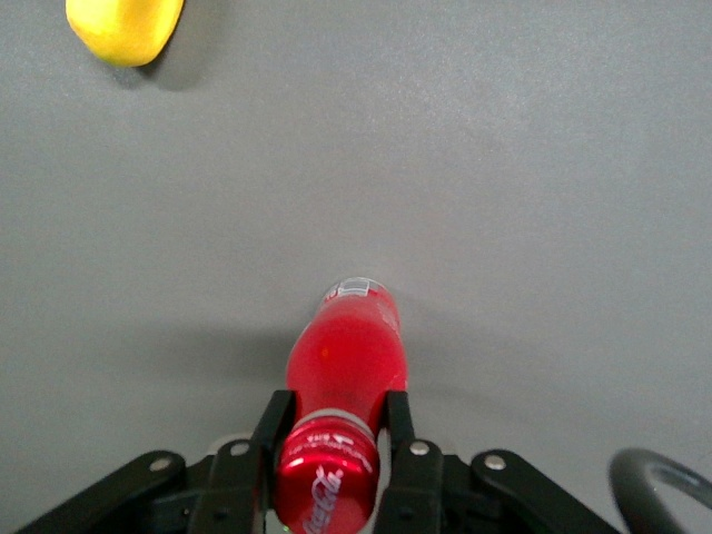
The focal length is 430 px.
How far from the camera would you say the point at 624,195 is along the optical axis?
26.9 cm

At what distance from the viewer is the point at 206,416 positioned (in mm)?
301

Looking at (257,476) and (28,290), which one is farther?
(28,290)

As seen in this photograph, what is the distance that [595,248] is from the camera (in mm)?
274

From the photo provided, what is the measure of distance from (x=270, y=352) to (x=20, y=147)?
213 mm

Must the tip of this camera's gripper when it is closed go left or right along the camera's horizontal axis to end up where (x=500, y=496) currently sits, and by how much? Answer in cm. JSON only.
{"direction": "right", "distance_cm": 3.9}

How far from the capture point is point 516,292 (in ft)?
0.919

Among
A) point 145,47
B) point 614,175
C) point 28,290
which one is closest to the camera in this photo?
point 145,47

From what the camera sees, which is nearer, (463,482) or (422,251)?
(463,482)

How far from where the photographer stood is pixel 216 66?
0.874ft

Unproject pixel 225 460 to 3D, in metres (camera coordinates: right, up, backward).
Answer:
(-0.033, -0.047, -0.104)

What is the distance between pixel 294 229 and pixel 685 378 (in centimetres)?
28.0

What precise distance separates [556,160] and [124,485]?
27.2 centimetres

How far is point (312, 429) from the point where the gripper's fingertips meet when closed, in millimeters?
49

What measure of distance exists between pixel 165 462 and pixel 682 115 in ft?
1.061

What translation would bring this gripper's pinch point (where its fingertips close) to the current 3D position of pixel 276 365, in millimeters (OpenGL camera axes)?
(-48, -14, -139)

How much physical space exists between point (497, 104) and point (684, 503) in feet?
0.994

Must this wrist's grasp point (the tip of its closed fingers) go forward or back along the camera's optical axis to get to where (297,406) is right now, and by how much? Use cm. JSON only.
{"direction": "back", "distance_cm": 1.9}

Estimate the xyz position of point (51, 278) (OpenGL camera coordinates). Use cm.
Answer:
(-21.2, -0.8, -29.1)

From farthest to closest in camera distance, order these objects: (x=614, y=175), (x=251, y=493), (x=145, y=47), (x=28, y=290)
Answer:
(x=28, y=290)
(x=614, y=175)
(x=145, y=47)
(x=251, y=493)

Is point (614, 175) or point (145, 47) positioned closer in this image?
point (145, 47)

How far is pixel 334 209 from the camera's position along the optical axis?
0.277m

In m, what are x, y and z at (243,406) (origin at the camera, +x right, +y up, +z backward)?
(-0.082, -0.097, -0.299)

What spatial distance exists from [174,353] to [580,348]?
27.6 centimetres

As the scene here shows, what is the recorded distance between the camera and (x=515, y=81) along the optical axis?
0.261 m

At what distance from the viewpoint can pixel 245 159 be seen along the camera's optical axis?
274 millimetres

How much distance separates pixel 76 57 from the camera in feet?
0.883
